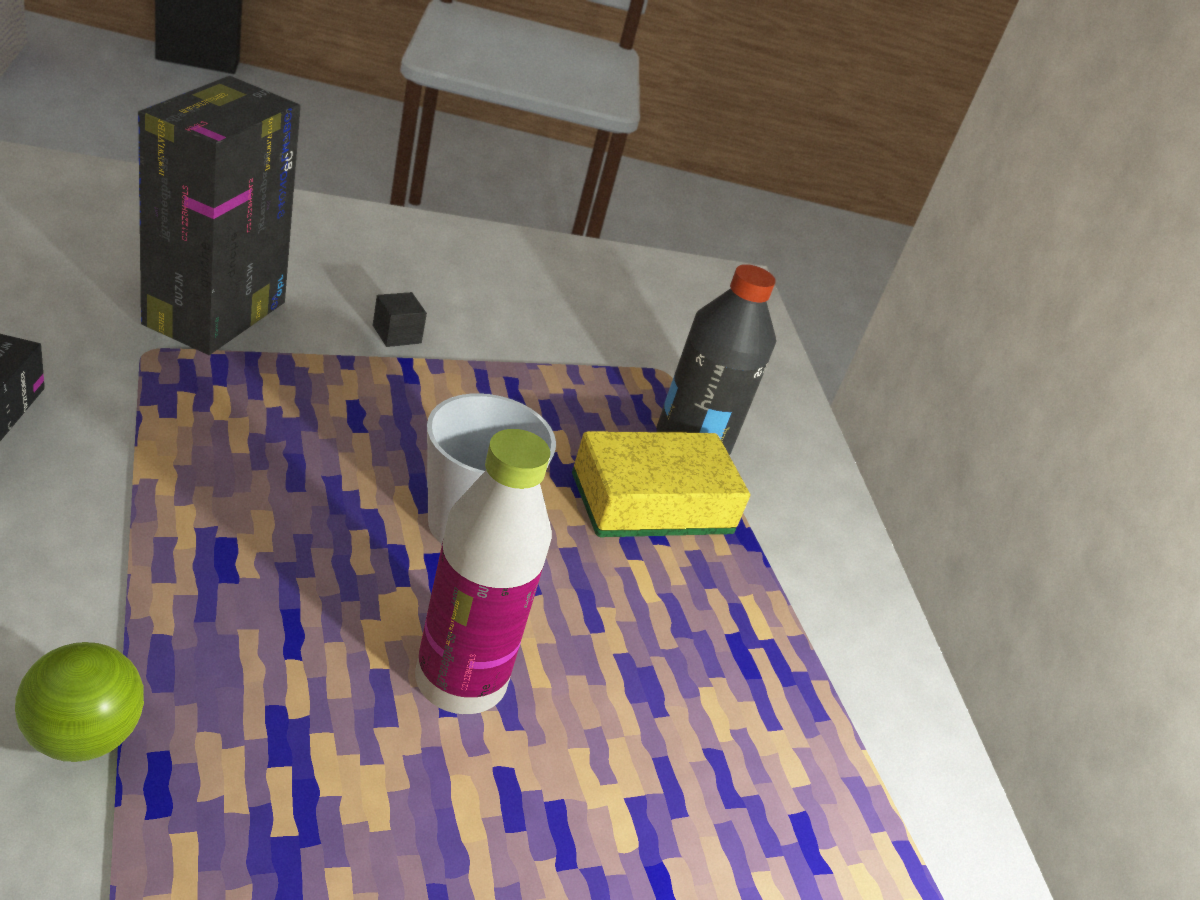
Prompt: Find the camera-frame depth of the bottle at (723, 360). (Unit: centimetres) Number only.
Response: 79.9

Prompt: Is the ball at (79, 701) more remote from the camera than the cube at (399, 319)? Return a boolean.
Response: False

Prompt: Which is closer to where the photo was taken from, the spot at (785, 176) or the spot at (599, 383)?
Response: spot at (599, 383)

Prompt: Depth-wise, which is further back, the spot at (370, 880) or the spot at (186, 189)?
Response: spot at (186, 189)

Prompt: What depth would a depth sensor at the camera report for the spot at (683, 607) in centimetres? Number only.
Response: 72.9

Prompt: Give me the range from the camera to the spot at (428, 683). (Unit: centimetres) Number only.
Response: 61.6

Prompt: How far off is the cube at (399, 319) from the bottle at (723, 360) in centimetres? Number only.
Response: 25.9

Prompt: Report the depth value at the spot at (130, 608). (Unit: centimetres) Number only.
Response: 62.1

